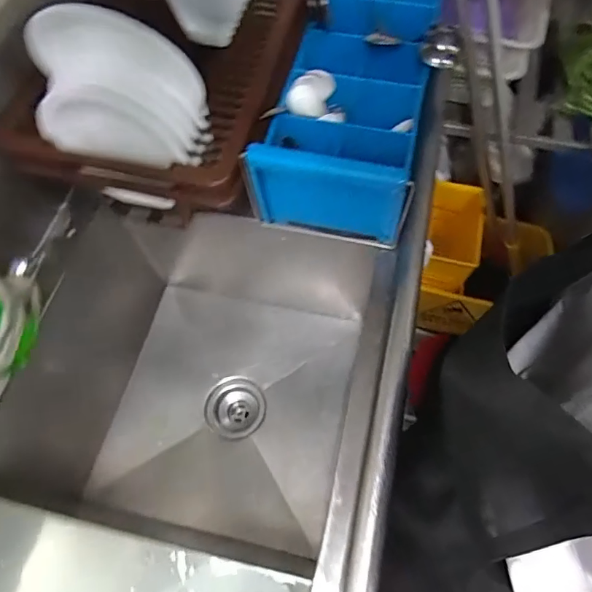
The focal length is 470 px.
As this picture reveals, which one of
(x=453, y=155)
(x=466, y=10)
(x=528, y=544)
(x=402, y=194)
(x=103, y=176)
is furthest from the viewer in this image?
(x=453, y=155)

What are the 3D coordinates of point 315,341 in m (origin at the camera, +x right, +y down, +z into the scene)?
(0.043, 0.097, 0.985)

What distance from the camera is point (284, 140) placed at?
0.66 m

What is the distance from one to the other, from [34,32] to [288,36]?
13.17 inches

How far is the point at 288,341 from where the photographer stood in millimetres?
996

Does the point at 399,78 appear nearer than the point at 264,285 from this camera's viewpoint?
Yes

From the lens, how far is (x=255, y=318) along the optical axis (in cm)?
102.6

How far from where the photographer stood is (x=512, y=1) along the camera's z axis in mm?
997

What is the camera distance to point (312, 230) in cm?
70.8

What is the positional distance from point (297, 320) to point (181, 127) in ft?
1.68

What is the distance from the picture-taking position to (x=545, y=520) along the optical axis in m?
0.27

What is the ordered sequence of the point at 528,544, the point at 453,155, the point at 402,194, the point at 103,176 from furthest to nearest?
the point at 453,155 → the point at 103,176 → the point at 402,194 → the point at 528,544

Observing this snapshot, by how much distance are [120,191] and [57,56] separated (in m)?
0.17

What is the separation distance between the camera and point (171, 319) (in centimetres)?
102.9

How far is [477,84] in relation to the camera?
1.01 m

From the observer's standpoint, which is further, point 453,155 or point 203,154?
point 453,155

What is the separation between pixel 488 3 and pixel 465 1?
49mm

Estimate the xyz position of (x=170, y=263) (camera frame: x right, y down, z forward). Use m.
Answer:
(-0.262, -0.068, 1.009)

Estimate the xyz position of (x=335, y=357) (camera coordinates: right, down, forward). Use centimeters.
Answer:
(8.2, 12.8, 96.1)

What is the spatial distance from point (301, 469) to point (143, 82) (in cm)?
68.5

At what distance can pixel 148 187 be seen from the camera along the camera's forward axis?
0.65 metres

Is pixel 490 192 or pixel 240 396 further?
pixel 490 192

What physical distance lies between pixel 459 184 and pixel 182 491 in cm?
94.0
